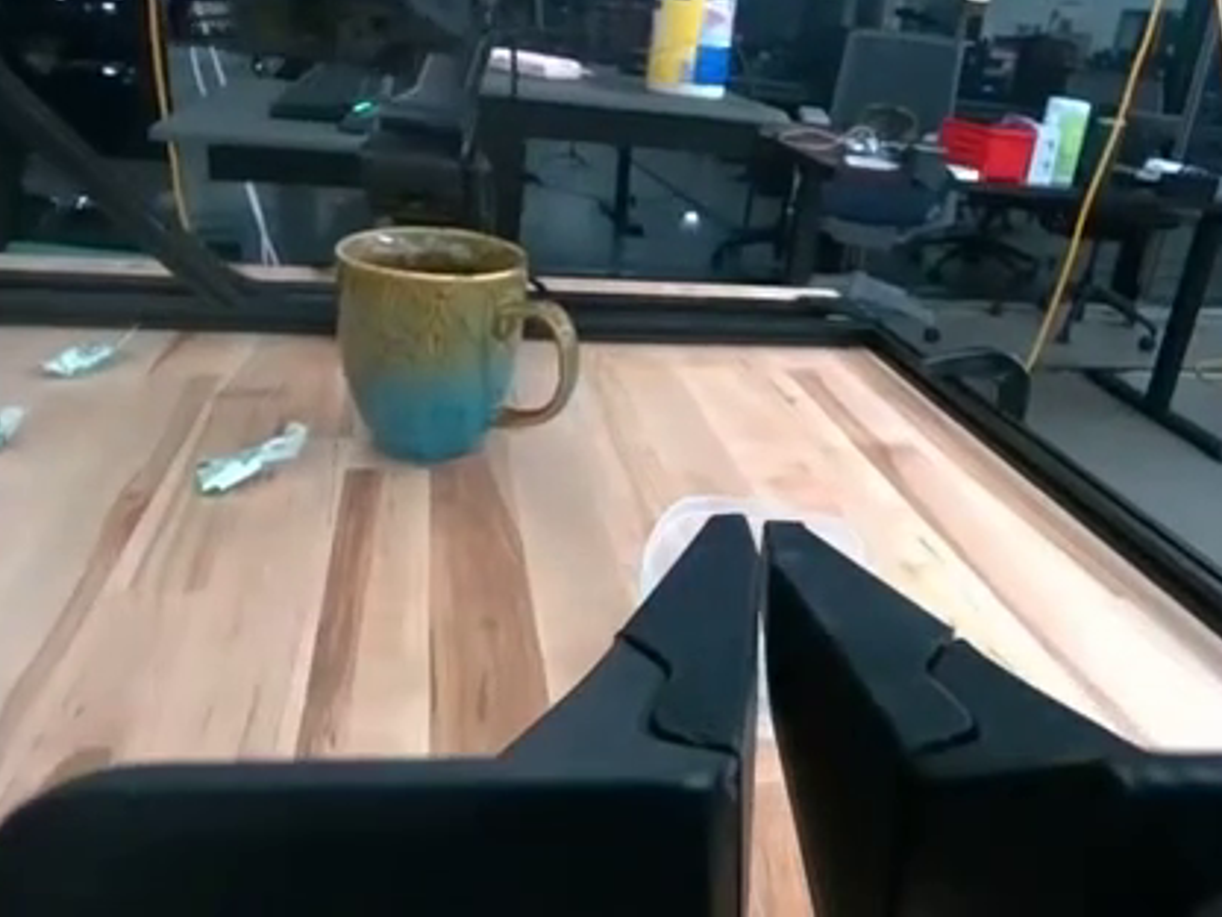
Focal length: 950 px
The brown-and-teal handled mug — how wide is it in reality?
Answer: 4.7 inches
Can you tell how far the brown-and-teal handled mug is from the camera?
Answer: 18.9 inches
